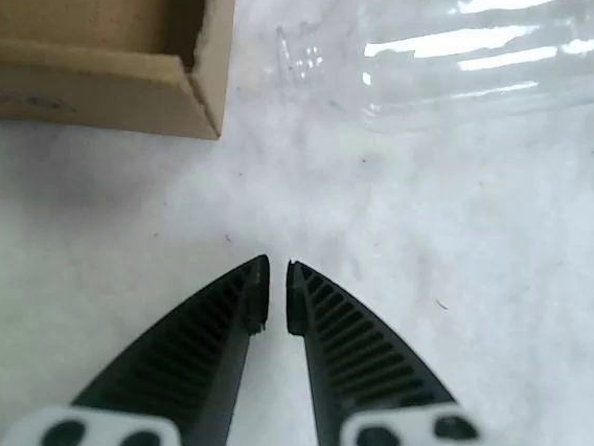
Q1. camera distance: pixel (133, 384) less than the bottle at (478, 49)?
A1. Yes.

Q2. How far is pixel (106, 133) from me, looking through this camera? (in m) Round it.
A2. 0.17 metres or so.

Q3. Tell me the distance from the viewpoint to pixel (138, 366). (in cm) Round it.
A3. About 10 centimetres from the camera.

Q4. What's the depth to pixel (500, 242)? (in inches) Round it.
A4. About 7 inches from the camera.

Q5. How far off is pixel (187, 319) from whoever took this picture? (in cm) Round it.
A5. 11 centimetres.

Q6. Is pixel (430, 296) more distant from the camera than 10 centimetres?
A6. Yes.

